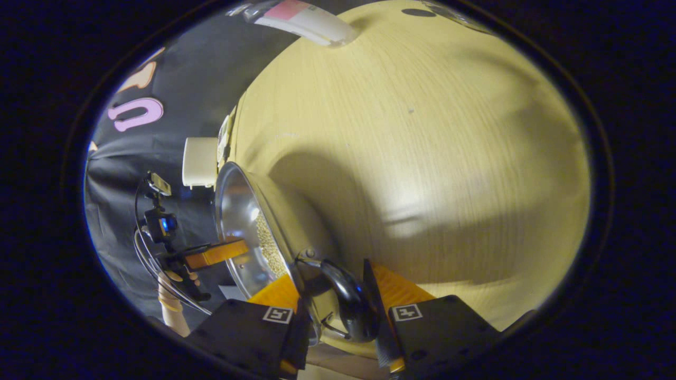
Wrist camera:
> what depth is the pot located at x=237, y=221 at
~25.7cm
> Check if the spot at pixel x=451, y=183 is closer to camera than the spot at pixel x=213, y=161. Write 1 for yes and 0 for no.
1
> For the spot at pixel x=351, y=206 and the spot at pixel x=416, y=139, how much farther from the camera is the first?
~4.6cm
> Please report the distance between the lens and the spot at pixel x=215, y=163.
~59.7cm
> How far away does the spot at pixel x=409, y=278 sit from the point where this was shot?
~12.7cm
